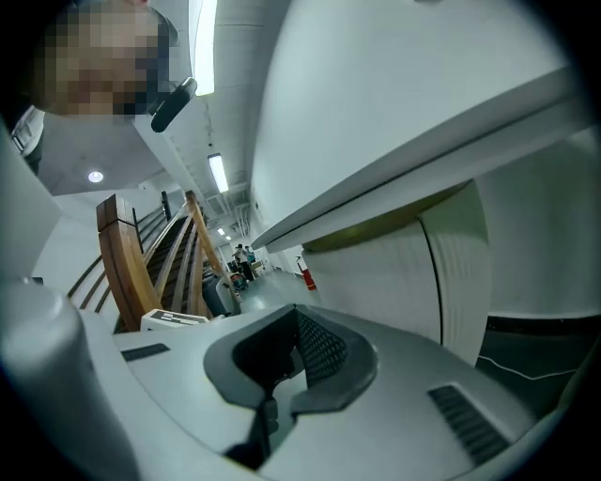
Along the camera's viewing axis, the spot at (294, 254) is 7 feet out.
Seen from the camera, the spot at (265, 196) lies at a depth of 8 feet.
In the comparison between the spot at (312, 140) and the spot at (209, 210), the closer to the camera is the spot at (312, 140).
The spot at (192, 271) has a depth from the camera of 5 feet.
Looking through the camera, the spot at (315, 177) is about 3 feet away.
